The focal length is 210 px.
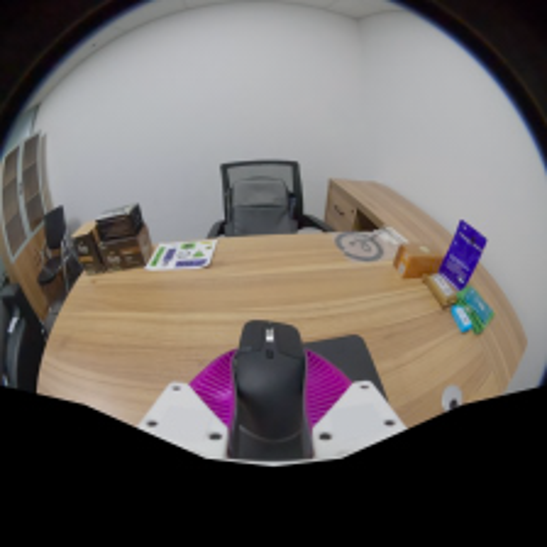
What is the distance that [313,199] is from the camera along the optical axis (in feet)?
5.622

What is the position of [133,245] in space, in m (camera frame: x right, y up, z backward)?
(-0.382, 0.074, -0.485)

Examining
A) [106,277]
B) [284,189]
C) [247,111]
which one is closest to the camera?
[106,277]

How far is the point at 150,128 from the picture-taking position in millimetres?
1134

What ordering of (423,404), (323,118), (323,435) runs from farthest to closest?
(323,118), (423,404), (323,435)

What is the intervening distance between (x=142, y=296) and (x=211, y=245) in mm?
257

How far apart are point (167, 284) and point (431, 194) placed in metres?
1.383

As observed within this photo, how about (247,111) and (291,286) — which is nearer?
(291,286)

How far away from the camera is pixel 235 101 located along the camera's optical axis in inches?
45.37

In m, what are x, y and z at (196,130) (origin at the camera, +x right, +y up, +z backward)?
(-0.573, 1.053, -1.248)

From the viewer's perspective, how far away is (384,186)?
1355 mm

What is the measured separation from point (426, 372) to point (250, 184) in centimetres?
97.8

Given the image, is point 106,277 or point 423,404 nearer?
point 423,404

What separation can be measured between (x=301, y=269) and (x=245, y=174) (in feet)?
2.414

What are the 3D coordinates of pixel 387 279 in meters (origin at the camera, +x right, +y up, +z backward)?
(0.306, -0.019, -0.522)

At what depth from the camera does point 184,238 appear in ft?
5.814

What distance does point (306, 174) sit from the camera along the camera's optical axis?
1.581 meters

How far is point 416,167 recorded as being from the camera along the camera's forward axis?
1.008m

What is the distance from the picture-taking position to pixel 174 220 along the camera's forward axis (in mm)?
1662

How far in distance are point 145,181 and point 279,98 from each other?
4.070 ft

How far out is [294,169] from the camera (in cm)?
107.3

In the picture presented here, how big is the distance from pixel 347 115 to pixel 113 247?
178.3 cm

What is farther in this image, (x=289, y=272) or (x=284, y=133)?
(x=284, y=133)
